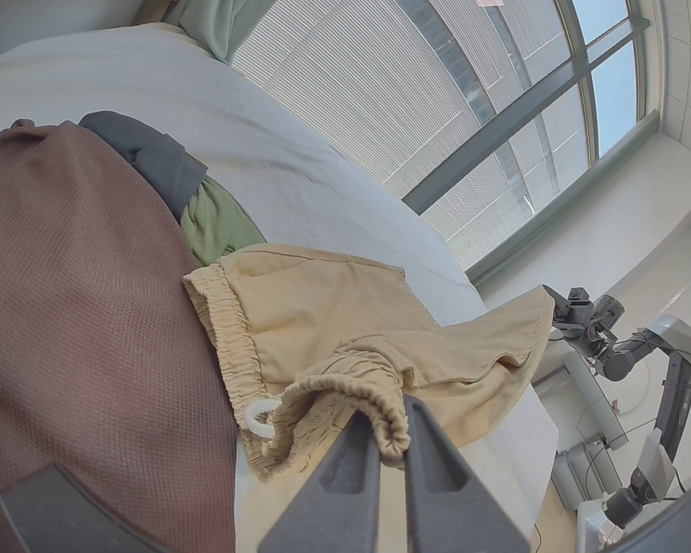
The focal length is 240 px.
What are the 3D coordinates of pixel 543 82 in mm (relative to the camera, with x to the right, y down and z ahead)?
(1188, -1239, 944)

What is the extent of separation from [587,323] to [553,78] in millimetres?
1684

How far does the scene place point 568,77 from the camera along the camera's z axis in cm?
83.2

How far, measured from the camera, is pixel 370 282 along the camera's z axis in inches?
16.98

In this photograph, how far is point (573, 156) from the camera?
1.386 metres

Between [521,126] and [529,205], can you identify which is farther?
[529,205]

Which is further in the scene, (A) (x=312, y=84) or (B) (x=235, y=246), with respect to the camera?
(A) (x=312, y=84)

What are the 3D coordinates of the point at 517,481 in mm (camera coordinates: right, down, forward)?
(334, 435, 329)

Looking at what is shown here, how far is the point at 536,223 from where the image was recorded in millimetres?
1649

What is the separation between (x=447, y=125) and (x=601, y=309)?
132.8 cm

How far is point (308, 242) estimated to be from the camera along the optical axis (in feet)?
1.247

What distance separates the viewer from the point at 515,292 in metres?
1.803

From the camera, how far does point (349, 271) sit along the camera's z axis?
399mm

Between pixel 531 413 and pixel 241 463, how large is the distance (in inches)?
38.11

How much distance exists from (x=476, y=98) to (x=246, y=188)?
1.475 m

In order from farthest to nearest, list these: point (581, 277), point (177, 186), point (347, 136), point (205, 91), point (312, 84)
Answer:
point (581, 277), point (347, 136), point (312, 84), point (205, 91), point (177, 186)

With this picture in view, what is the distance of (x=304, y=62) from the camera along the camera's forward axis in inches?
33.59

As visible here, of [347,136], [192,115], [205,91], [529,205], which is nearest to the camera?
[192,115]

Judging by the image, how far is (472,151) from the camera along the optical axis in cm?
126.5

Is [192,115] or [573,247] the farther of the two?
[573,247]

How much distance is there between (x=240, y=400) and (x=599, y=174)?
104.56 inches

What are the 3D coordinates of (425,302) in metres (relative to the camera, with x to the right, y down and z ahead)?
(0.197, 0.065, 0.585)

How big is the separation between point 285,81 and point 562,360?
3.007 meters
